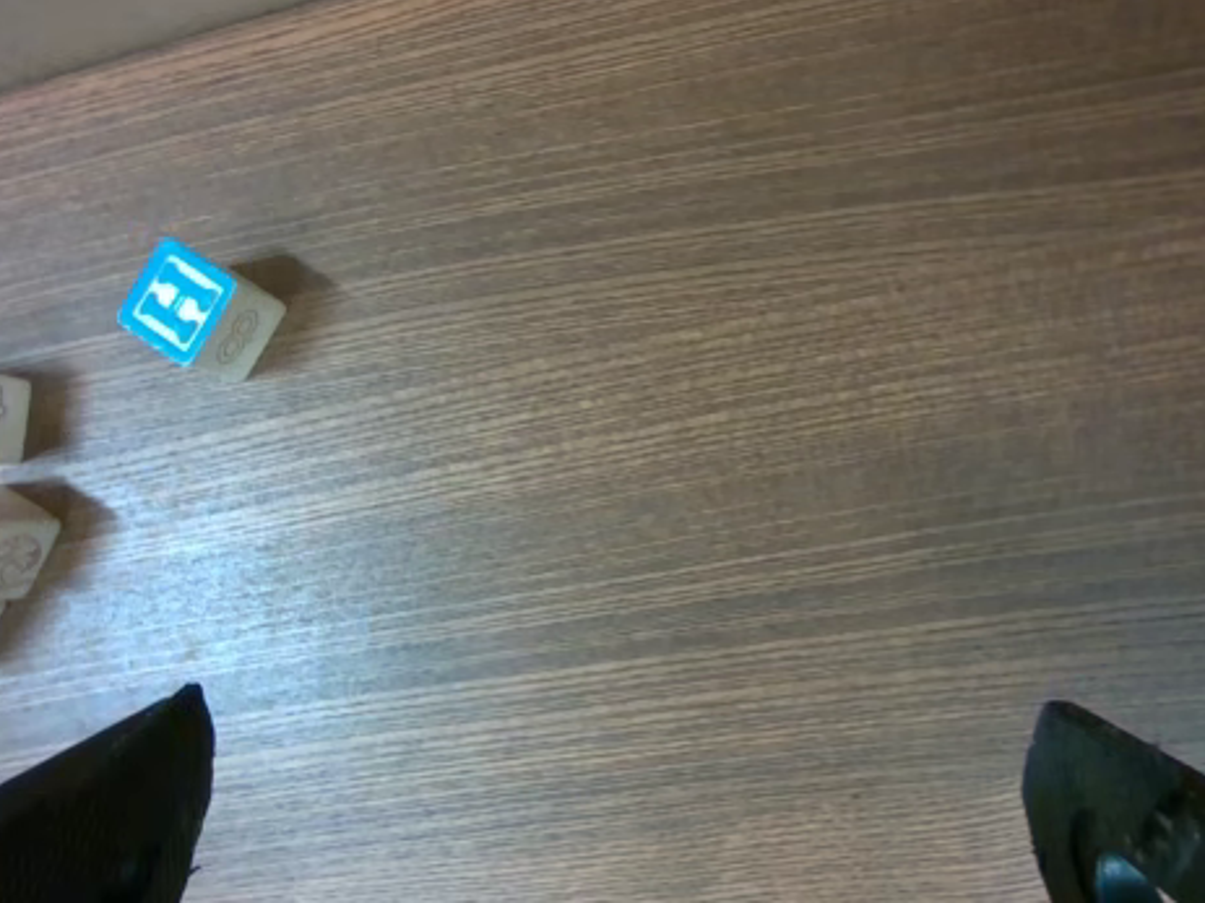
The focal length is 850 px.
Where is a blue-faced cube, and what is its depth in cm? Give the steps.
Position in the image: (201, 316)
Opposite edges: (174, 361), (226, 271)
Apparent size = √((226 − 174)² + (361 − 271)²) = 104 px
Actual size ≈ 3.1 cm
Distance from the camera = focal length × actual size / apparent size = 850 × 3.1 / 104 = 25.3 cm
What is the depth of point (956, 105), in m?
0.256
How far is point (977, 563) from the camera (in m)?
0.242
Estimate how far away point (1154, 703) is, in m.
0.233
